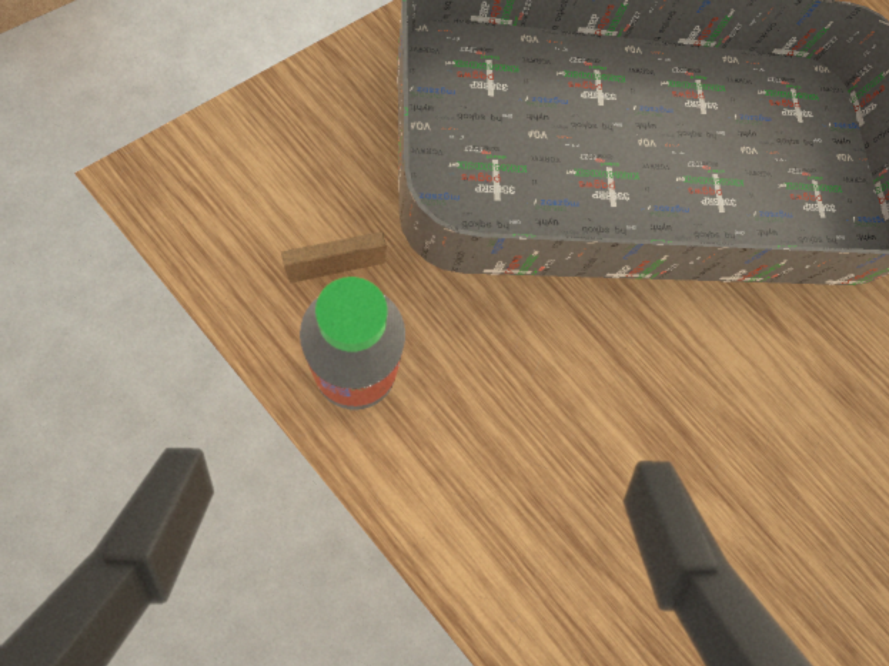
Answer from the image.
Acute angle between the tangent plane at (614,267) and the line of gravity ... 0 degrees
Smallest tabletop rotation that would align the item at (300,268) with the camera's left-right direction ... 17 degrees
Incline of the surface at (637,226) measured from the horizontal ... 0 degrees
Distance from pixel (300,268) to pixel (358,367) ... 0.111 m
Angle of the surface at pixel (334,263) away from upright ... 1 degree
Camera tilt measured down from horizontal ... 72 degrees
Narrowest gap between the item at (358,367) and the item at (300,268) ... 0.040 m
